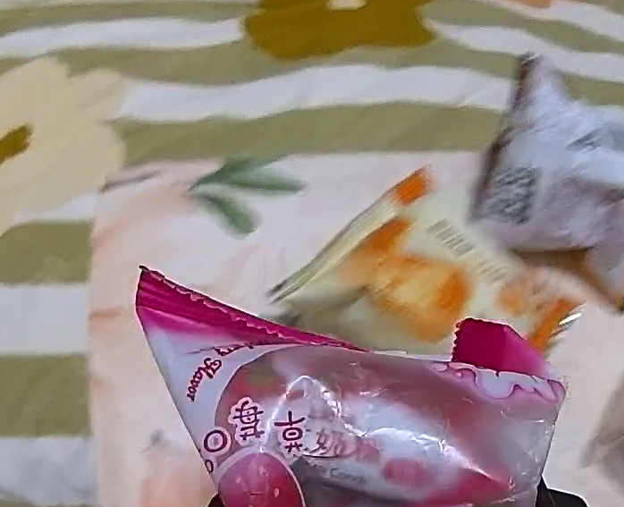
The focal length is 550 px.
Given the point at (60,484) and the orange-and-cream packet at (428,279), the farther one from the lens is the point at (60,484).
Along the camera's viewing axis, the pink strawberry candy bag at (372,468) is 77 millimetres out.
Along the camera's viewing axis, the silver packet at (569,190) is 259 millimetres out.
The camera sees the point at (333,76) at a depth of 625 millimetres.
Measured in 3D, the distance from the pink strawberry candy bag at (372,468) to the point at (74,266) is 468 millimetres.
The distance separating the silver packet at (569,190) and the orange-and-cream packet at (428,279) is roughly 101 millimetres.
